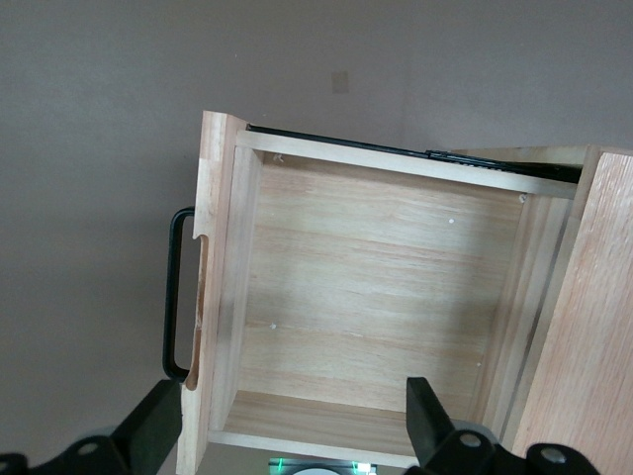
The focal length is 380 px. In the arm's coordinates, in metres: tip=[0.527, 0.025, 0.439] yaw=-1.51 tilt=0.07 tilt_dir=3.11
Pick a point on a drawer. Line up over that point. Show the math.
Drawer: pixel (363, 269)
Where the gripper would land: (307, 241)
Offset right in the image ≈ 0.056 m
Offset up in the image ≈ -0.029 m
Image right, in the arm's axes = (cos(yaw), sin(yaw)) = (cos(-1.51), sin(-1.51)) = (0.061, -0.998)
Image up, in the arm's axes = (-sin(yaw), cos(yaw)) = (0.998, 0.061)
Move = offset right * image right + offset up * image up = 0.056 * (0.061, -0.998) + (-0.029) * (0.998, 0.061) = (-0.026, -0.058) m
New position = tip + move = (0.527, 0.025) + (-0.026, -0.058) = (0.501, -0.033) m
Length of the move = sqrt((-0.026)^2 + (-0.058)^2) = 0.064 m
Already lined up (within 0.02 m)? 0.064 >= 0.02, so no
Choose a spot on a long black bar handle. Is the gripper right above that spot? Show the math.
Long black bar handle: pixel (174, 371)
Where the gripper would land: (307, 241)
Offset right in the image ≈ -0.126 m
Offset up in the image ≈ -0.111 m
Image right, in the arm's axes = (cos(yaw), sin(yaw)) = (cos(-1.51), sin(-1.51)) = (0.061, -0.998)
Image up, in the arm's axes = (-sin(yaw), cos(yaw)) = (0.998, 0.061)
Move = offset right * image right + offset up * image up = -0.126 * (0.061, -0.998) + (-0.111) * (0.998, 0.061) = (-0.118, 0.119) m
New position = tip + move = (0.527, 0.025) + (-0.118, 0.119) = (0.409, 0.144) m
Length of the move = sqrt((-0.118)^2 + 0.119^2) = 0.168 m
Lined up (within 0.02 m)? 0.168 >= 0.02, so no
